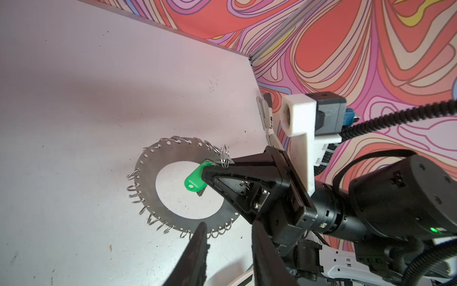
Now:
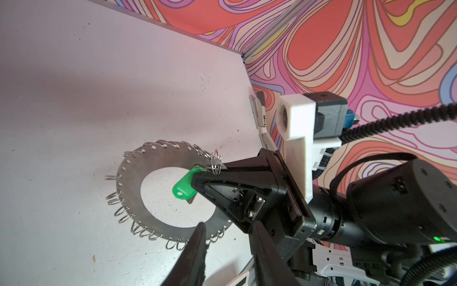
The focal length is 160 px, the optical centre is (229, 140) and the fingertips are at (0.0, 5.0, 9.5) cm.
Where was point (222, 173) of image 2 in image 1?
[230, 167]
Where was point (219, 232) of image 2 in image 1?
[227, 224]
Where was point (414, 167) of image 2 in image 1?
[412, 162]
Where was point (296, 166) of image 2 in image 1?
[299, 162]
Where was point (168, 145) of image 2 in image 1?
[181, 140]
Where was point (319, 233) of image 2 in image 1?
[322, 226]
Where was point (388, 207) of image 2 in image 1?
[387, 201]
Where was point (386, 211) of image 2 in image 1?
[386, 205]
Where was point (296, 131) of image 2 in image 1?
[298, 128]
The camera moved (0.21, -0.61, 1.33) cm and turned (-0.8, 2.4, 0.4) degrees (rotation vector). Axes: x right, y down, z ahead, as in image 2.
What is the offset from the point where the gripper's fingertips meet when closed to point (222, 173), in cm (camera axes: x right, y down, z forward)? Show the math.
In image 1: (230, 167)
Lens distortion: small
Corrected for the turn = (230, 167) rotated by (0.8, -2.4, -0.4) degrees = (223, 165)
Disparity in y = 165 − 173 = -8 px, too small to triangulate
Depth by eye ≈ 16.1 cm
Right of the camera ≈ -0.7 cm
Down from the camera ≈ 3.1 cm
From the fingertips = (right, down, depth) − fingertips = (-0.7, 3.1, 16.1) − (0.0, 5.0, 9.5) = (-0.7, -1.9, 6.6) cm
If I closed now, would that point be between the fingertips? no
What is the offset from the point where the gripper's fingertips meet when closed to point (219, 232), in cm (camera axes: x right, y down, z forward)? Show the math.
In image 1: (227, 224)
Lens distortion: small, but non-square pixels can throw off triangulation
Depth by eye ≈ 20.6 cm
Right of the camera ≈ -1.3 cm
Down from the camera ≈ 11.0 cm
From the fingertips = (right, down, depth) − fingertips = (-1.3, 11.0, 20.6) − (0.0, 5.0, 9.5) = (-1.3, 6.0, 11.1) cm
If I closed now, would that point be between the fingertips? no
